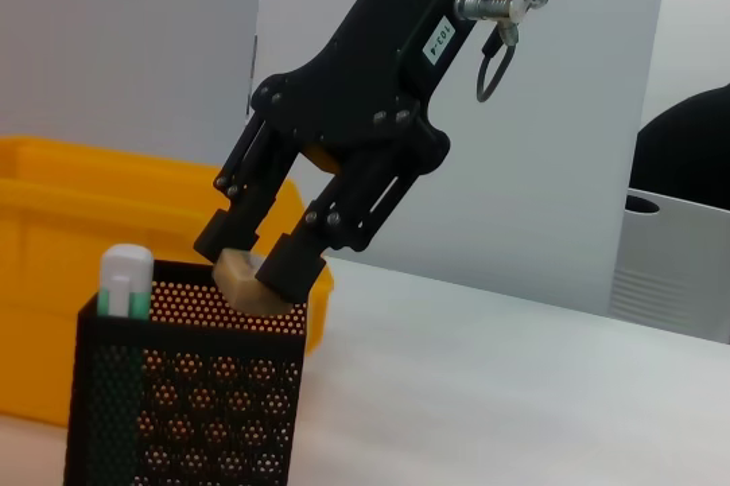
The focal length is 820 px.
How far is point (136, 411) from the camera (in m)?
0.258
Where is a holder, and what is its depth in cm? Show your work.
Position in the image: (189, 391)
Opposite edges: (72, 369), (299, 389)
Apparent size = √((299 - 72)² + (389 - 369)²) = 228 px
Physical size ≈ 6.9 cm
Distance = focal length · physical size / apparent size = 820 · 6.9 / 228 = 24.8 cm
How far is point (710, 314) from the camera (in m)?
1.574
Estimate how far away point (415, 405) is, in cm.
49.3
